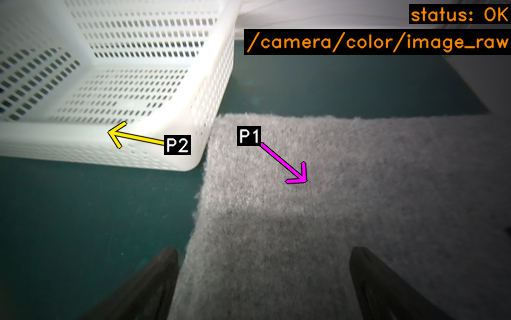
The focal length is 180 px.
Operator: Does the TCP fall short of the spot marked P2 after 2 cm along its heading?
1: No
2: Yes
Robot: 2
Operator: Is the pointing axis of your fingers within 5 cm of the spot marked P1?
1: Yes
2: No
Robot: 1
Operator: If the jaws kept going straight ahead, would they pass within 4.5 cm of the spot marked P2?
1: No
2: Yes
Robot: 1
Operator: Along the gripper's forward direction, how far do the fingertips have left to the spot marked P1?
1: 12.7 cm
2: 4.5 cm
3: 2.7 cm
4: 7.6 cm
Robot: 4
